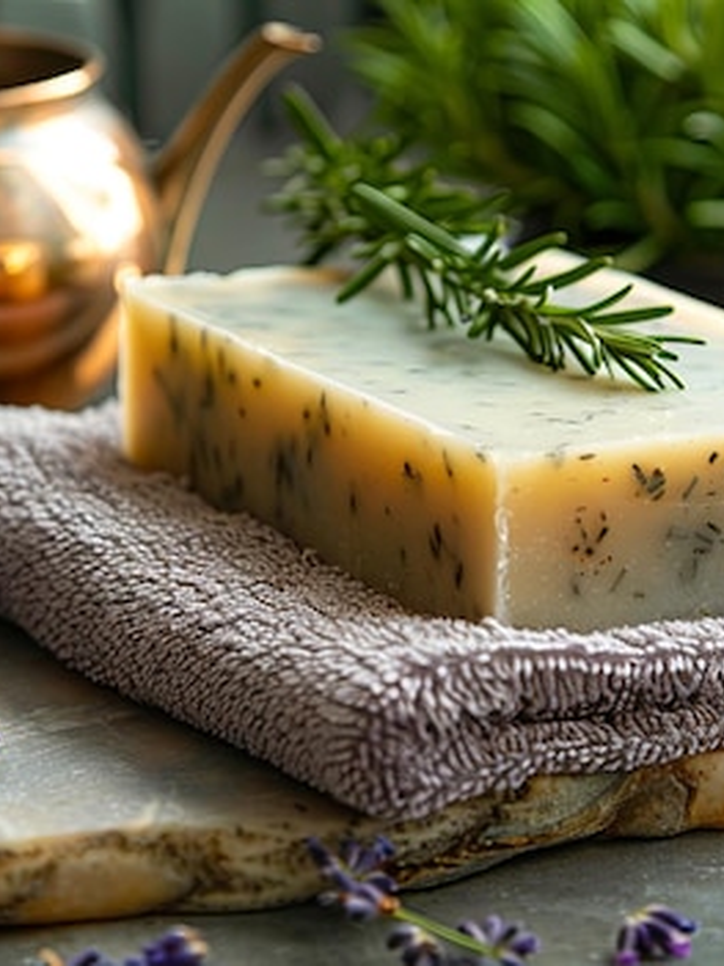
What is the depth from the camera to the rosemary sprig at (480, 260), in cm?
74.5
